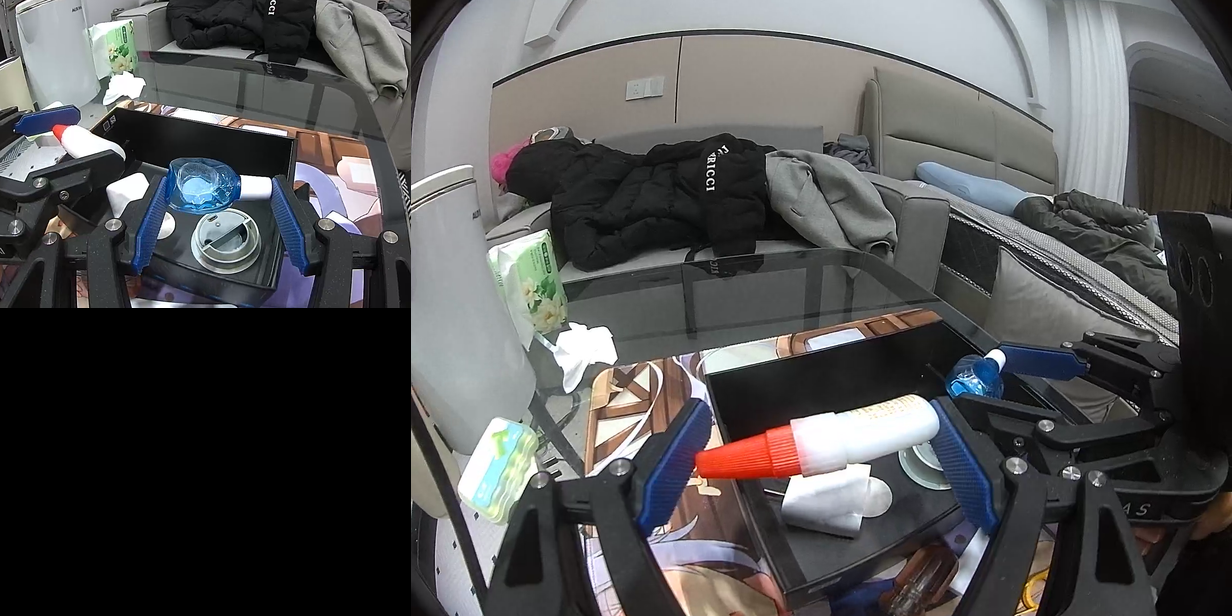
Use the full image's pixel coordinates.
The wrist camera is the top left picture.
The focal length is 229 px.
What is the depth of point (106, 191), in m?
0.204
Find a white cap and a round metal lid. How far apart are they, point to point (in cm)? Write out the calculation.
White cap: pixel (255, 189), depth: about 11.5 cm
Round metal lid: pixel (228, 239), depth: about 16.2 cm
Difference across the image: about 5.7 cm
Depth difference = 16.2 - 11.5 = 4.7 cm
Total distance = sqrt(difference across the image^2 + depth difference^2) = sqrt(5.7^2 + 4.7^2) = 7.4 cm
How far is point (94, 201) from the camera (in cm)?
19.0
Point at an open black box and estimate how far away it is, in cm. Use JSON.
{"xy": [209, 142], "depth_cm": 20.2}
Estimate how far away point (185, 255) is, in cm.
16.5
